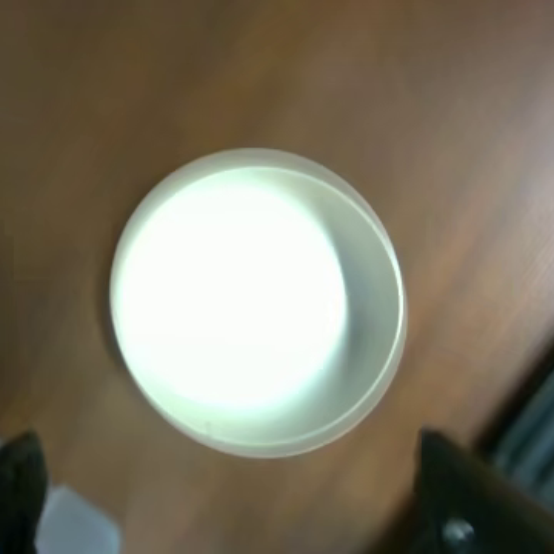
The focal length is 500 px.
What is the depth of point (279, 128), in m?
0.37
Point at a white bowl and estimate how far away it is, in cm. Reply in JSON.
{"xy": [257, 291], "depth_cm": 38.4}
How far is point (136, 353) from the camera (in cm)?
41.2
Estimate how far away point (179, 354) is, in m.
0.40
